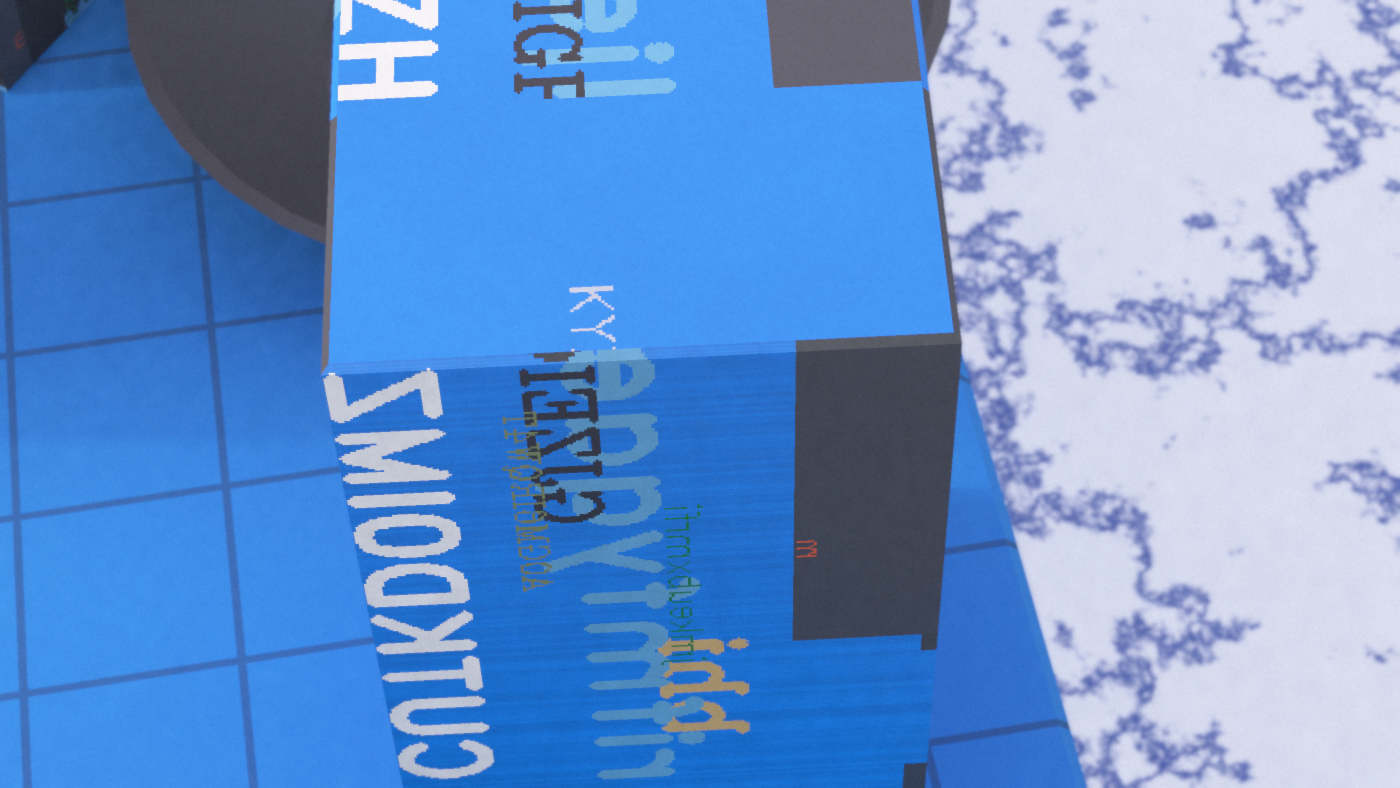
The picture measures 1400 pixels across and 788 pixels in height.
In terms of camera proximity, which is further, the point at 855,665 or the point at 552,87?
the point at 855,665

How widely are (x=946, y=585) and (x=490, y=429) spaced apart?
7.02 inches

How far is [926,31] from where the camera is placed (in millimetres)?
501

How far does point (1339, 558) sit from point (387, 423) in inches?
44.17

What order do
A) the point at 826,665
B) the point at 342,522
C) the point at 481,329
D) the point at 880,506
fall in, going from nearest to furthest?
1. the point at 481,329
2. the point at 880,506
3. the point at 826,665
4. the point at 342,522

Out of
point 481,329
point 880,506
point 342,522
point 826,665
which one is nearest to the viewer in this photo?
point 481,329

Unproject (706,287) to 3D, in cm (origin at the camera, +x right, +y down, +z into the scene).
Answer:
(0.1, -1.0, 29.0)

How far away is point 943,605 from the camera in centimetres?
45.8

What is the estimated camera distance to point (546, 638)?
1.065 ft

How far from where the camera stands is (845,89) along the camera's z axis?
306 mm

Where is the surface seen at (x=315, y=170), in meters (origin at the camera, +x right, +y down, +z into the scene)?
(-0.065, -0.038, 0.498)

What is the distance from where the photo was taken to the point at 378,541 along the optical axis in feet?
1.011

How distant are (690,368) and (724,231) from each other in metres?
0.016

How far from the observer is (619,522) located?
1.009 feet

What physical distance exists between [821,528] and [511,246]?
0.150 feet

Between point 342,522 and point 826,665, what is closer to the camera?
point 826,665

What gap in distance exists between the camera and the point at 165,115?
1.616 ft

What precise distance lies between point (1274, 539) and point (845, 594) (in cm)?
108.0

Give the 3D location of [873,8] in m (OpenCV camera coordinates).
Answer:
(0.018, -0.041, 0.313)

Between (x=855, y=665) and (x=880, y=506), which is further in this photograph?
(x=855, y=665)

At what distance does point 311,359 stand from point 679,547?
0.189 metres

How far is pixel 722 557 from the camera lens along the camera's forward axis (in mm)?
314

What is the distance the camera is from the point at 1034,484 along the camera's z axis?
1.391m
